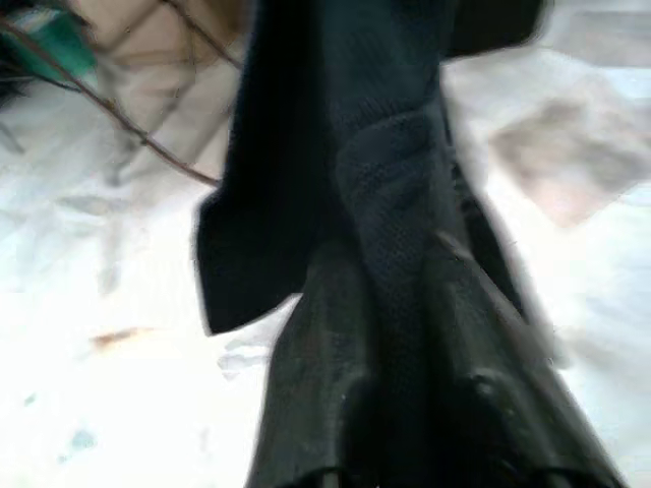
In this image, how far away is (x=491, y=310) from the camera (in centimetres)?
6.1

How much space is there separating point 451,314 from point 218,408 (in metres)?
0.85

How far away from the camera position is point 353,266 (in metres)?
0.07

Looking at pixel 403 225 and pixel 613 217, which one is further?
pixel 613 217

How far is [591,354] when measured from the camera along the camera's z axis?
68.3 centimetres

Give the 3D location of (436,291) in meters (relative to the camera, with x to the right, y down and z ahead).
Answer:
(0.018, 0.009, 0.064)

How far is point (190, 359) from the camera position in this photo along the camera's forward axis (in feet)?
2.92

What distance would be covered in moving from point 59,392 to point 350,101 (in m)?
1.14

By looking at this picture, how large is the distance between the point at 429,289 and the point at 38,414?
1.17m

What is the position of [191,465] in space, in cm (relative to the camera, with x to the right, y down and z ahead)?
(-25.1, 43.4, 76.6)

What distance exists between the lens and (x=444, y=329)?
2.36 inches

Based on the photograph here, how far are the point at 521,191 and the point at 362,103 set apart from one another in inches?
35.72

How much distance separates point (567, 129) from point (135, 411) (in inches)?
44.86

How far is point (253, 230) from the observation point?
10.3cm

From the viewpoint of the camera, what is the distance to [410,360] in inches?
2.56

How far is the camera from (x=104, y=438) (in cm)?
84.8

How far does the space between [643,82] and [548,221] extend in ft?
1.42

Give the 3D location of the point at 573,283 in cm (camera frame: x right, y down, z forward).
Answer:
(47.3, 9.0, 77.1)

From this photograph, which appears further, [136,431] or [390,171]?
[136,431]

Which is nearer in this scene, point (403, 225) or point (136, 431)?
point (403, 225)

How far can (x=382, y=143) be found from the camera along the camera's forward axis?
0.248 ft
